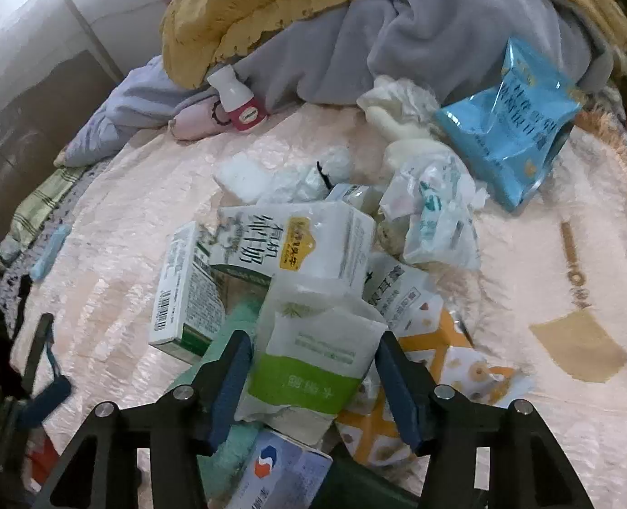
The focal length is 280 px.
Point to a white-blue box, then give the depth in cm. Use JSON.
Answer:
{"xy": [278, 476], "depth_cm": 9.3}

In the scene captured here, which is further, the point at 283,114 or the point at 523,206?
the point at 283,114

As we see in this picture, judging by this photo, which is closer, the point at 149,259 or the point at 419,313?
the point at 419,313

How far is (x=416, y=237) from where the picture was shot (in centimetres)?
11.7

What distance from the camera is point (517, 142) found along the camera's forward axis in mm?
138

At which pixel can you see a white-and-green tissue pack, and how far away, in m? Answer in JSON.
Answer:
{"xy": [314, 354], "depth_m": 0.105}

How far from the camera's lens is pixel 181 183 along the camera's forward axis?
0.363m

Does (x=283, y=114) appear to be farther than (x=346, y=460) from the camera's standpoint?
Yes

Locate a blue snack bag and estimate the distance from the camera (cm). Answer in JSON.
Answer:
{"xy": [515, 122], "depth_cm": 13.7}

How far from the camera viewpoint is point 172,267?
0.183m

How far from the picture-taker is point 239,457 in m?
0.109

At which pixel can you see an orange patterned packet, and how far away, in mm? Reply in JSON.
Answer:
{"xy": [433, 354], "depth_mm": 95}

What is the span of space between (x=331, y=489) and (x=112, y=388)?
0.220 m

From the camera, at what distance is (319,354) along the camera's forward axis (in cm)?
10.5

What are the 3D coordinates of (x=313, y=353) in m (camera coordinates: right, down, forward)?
(0.000, 0.039, 0.105)

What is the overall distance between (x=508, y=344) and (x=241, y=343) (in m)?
0.132

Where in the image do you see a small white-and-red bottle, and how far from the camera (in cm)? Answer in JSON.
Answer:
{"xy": [239, 101], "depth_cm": 34.9}

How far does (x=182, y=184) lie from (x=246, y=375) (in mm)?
338

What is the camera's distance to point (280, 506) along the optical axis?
85mm

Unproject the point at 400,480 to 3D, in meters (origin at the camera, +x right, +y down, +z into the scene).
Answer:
(0.042, 0.107, 0.096)

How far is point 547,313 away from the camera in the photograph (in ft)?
0.368

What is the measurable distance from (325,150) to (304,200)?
0.083 metres
